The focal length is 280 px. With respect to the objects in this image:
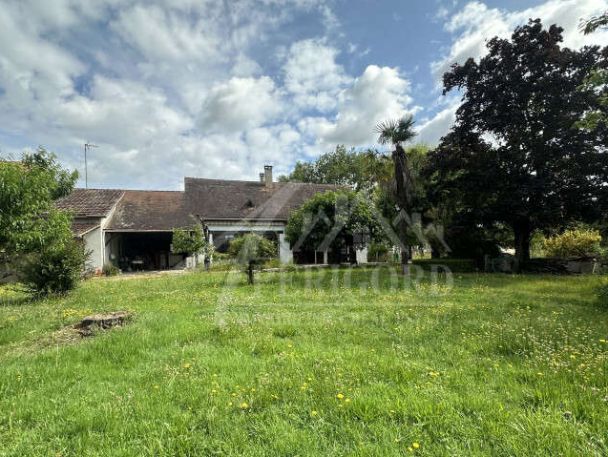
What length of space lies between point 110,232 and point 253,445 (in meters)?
21.2

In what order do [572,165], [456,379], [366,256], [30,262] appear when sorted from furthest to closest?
[366,256]
[572,165]
[30,262]
[456,379]

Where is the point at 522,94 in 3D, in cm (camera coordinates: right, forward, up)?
(1093, 1455, 649)

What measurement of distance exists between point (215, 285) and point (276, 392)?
9241mm

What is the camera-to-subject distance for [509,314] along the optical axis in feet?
19.6

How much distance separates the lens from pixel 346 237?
60.3ft

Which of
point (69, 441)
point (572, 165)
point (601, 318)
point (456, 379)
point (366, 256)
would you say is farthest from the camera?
point (366, 256)

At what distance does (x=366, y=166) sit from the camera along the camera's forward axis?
28688mm

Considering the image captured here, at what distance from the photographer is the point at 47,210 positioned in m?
9.75

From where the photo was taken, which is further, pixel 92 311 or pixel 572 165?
pixel 572 165

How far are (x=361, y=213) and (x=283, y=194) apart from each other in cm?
1005

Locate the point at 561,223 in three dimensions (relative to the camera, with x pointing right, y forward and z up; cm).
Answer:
(1294, 1394, 10)

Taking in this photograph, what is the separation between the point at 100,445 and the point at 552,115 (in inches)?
762

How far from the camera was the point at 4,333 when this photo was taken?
5428mm

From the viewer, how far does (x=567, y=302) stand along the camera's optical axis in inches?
276

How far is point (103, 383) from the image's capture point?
331cm

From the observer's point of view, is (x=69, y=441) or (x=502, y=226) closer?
(x=69, y=441)

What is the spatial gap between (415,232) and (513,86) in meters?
8.56

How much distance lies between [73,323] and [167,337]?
2707 millimetres

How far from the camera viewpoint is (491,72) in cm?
1560

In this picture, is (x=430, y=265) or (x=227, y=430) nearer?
(x=227, y=430)

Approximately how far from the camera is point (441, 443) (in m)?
2.06

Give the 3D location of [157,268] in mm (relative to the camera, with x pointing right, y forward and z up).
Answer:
(-11059, 21468, -3260)
